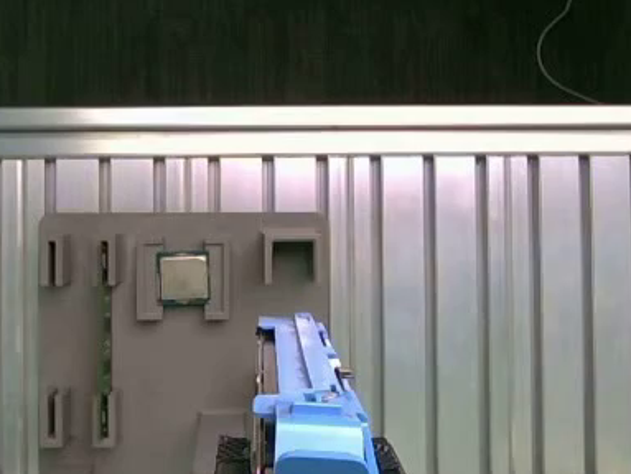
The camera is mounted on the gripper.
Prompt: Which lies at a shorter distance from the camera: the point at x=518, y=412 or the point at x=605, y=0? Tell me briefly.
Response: Looks like the point at x=518, y=412.

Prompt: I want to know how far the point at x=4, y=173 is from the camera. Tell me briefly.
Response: Roughly 0.454 metres from the viewpoint.

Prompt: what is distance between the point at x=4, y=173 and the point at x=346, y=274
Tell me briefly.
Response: Best guess: 0.260 metres.

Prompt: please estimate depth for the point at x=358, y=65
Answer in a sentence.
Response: It's roughly 1.293 metres from the lens.

